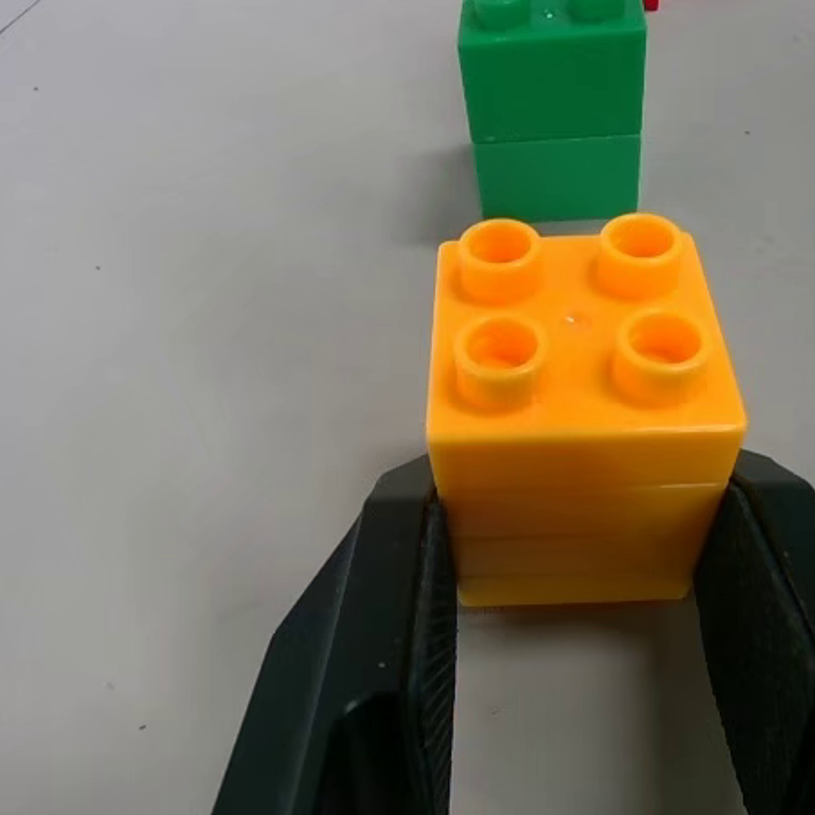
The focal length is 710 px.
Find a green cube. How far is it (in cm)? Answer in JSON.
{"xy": [551, 67], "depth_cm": 10.5}
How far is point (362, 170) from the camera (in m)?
0.142
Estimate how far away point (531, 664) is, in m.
0.079
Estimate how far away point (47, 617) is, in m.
0.089
